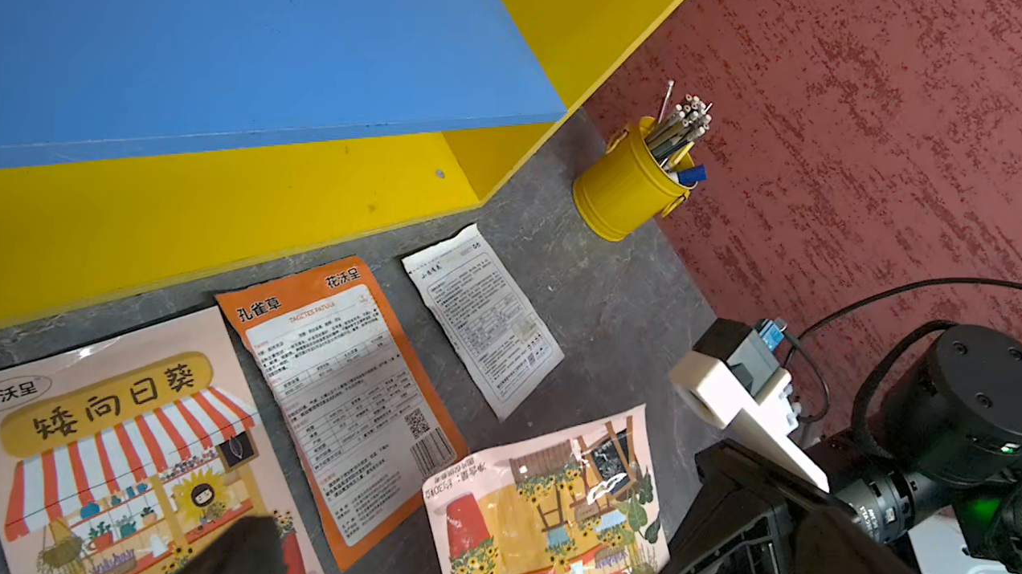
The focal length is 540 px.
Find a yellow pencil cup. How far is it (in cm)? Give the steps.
Pixel: (621, 189)
Opposite edges: (608, 149), (647, 220)
Apparent size = √((647 - 608)² + (220 - 149)²) = 81 px
Physical size ≈ 8.9 cm
Distance from the camera = focal length · physical size / apparent size = 540 · 8.9 / 81 = 59.3 cm
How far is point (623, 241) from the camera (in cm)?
68.5
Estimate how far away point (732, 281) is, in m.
0.787
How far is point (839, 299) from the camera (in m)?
0.712
